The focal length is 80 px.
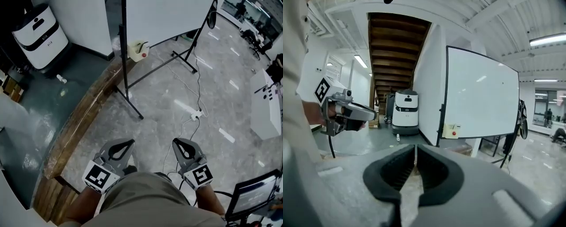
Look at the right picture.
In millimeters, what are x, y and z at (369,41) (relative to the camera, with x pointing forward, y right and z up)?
(1066, -1144, 1540)

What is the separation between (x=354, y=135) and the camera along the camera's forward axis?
4.692 ft

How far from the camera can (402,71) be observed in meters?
2.14

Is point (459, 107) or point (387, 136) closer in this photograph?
point (459, 107)

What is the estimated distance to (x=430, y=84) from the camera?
1530 mm

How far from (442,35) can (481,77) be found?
111.6 centimetres

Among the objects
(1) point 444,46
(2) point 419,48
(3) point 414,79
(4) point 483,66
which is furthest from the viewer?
(3) point 414,79

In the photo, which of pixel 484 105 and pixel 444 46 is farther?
pixel 444 46

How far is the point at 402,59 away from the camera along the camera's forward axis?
71.71 inches

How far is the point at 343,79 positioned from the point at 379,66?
1.36 metres

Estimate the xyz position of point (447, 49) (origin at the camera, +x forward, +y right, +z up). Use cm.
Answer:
(62.0, 24.2, 60.7)

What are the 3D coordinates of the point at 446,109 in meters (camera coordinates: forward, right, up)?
(0.713, 0.201, 0.036)

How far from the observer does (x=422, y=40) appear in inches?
54.35

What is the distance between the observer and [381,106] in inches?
129.13

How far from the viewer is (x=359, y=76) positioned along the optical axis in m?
2.97

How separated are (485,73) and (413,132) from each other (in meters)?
1.75

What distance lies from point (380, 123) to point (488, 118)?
270.7cm

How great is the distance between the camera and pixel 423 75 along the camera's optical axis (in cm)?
182.2

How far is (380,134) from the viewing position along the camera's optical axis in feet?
5.63

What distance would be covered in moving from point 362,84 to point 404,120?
12.738 ft

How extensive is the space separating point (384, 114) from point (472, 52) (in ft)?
11.94

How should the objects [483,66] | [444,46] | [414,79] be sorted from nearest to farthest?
1. [483,66]
2. [444,46]
3. [414,79]

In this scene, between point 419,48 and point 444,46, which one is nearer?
point 444,46
